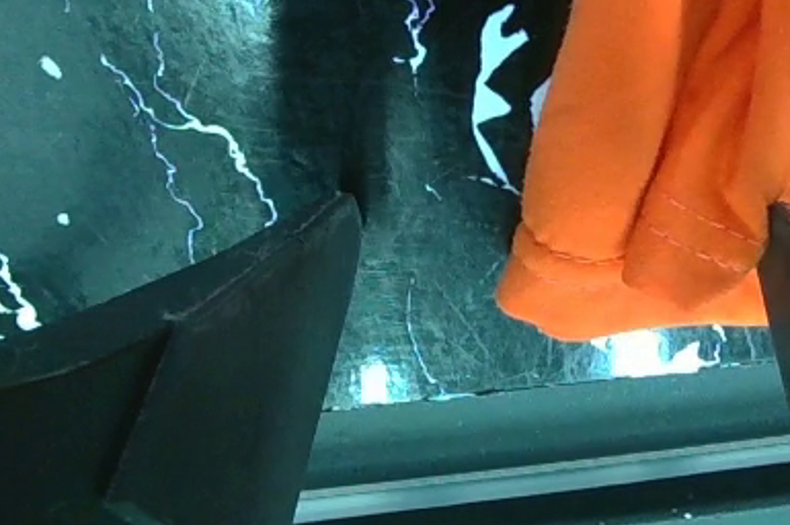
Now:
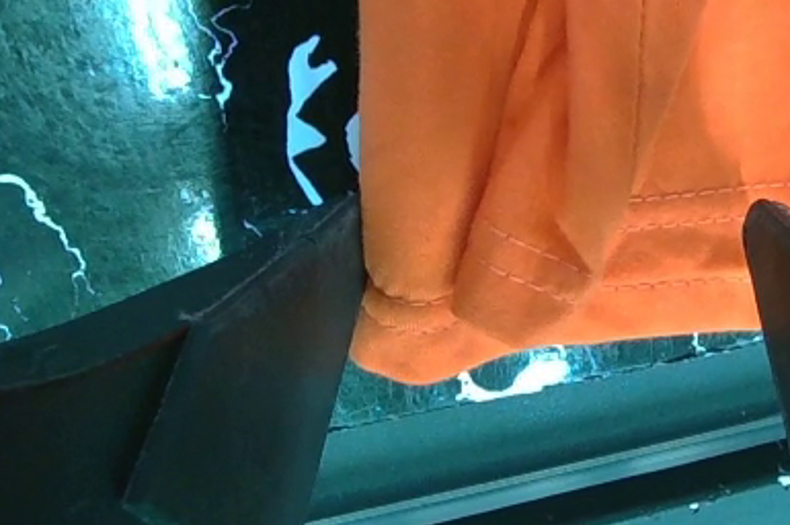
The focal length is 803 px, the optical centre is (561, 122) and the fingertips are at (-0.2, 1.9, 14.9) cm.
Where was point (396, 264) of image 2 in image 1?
[568, 222]
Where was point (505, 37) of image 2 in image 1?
[700, 9]
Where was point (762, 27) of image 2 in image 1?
out of view
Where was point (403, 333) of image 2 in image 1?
[565, 290]
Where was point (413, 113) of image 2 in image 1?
[615, 75]
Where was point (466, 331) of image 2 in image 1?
[629, 294]
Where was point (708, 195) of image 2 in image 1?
out of view
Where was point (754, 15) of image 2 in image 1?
out of view
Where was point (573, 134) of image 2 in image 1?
[753, 111]
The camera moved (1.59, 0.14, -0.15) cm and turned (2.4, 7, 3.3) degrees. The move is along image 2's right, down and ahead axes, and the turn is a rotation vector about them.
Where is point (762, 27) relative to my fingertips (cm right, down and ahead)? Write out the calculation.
Match in image 1: out of view, so can't triangulate
Depth by eye ≈ 14.6 cm
Right of the camera = (x - centre x) * depth / focal length = (762 - 561) * 14.6 / 803 = 3.7 cm
Down from the camera = (y - centre y) * depth / focal length = (27 - 122) * 14.6 / 803 = -1.7 cm
From the fingertips = (right, down, depth) - fingertips = (3.7, -1.7, 14.6) - (-0.2, 1.9, 14.9) = (3.9, -3.6, -0.3) cm
Between the fingers? no
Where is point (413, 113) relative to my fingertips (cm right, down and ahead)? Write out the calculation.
Match in image 1: (615, 75)
Lens distortion: small
Without the rotation = (615, 75) rotated by (-2.4, -7, -3.3) degrees = (515, 109)
Disparity in x = 515 - 413 = 102 px
Pixels from centre = 515 - 561 = -46 px
Depth = (focal length * move right - pixels from centre * move ahead) / disparity = (803 * 1.59 - (-46) * (-0.15)) / 102 = (1276.77 - 6.9) / 102 = 1269.87 / 102 = 12.4 cm
Right of the camera = (x - centre x) * depth / focal length = (413 - 561) * 12.4 / 803 = -2.3 cm
Down from the camera = (y - centre y) * depth / focal length = (113 - 122) * 12.4 / 803 = -0.1 cm
From the fingertips = (right, down, depth) - fingertips = (-2.3, -0.1, 12.4) - (-0.2, 1.9, 14.9) = (-2.1, -2.0, -2.5) cm
Between the fingers? no
